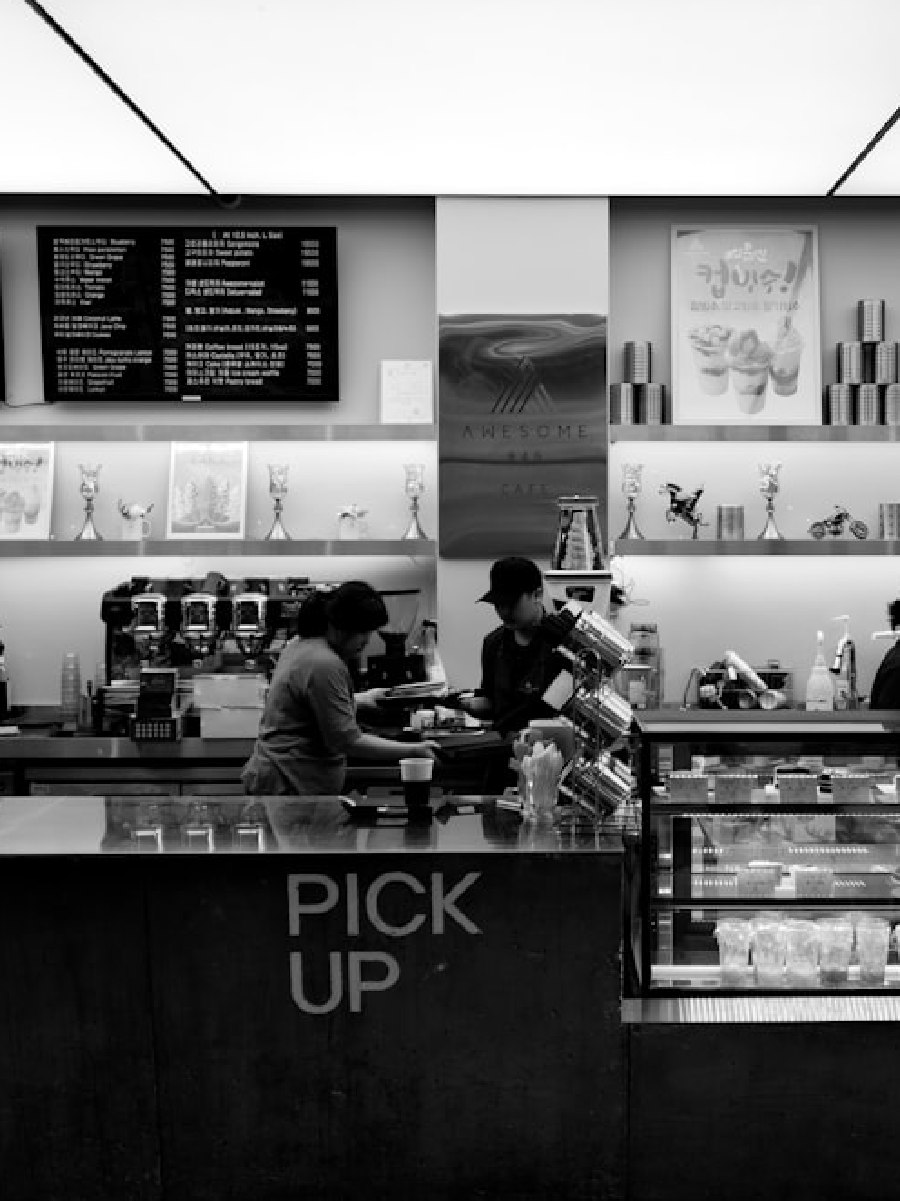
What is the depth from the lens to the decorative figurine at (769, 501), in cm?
600.8
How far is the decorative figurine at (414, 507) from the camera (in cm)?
598.0
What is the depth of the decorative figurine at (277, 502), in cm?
597.3
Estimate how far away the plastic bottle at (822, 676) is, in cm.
570.7
